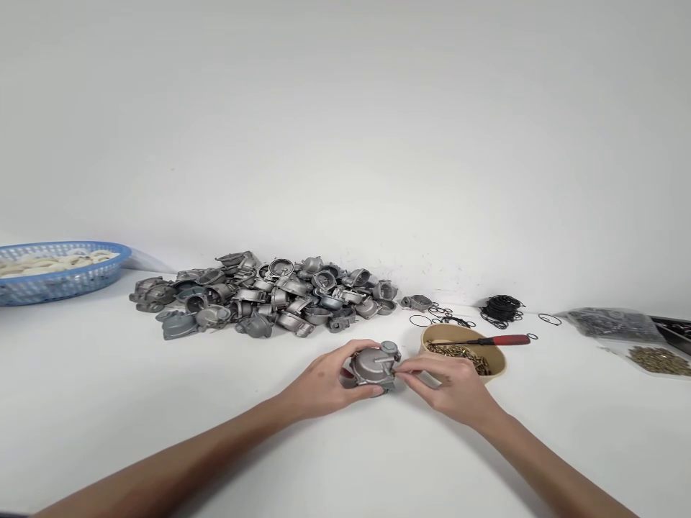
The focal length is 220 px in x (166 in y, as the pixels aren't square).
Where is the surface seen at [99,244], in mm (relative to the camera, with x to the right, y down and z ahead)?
(-664, -52, 657)

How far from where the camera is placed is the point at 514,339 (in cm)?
38.5

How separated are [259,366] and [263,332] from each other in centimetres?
7.2

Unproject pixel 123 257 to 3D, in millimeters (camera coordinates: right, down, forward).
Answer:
(-564, -7, 615)

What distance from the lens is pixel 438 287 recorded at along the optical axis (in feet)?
2.048

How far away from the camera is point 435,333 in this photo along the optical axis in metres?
0.475

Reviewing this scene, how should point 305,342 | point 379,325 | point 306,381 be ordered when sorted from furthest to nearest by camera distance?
point 379,325 → point 305,342 → point 306,381

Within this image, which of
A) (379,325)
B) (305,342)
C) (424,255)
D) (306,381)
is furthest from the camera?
(424,255)

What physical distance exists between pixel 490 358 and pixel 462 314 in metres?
0.187

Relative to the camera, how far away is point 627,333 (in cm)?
51.3

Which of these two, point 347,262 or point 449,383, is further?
point 347,262

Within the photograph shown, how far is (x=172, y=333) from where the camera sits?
1.431 ft

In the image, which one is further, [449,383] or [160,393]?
[160,393]

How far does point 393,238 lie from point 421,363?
0.389 meters

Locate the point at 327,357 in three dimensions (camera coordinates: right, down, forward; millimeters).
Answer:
(-24, 181, 314)

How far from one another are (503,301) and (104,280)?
0.998 m

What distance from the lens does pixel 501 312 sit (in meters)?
0.558

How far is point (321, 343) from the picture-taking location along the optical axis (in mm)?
448

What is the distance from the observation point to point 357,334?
0.479m

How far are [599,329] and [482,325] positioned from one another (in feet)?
0.992

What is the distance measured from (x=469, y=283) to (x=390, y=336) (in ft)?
1.018

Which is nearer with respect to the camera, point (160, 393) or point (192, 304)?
point (160, 393)

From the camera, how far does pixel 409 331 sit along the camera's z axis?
496 millimetres
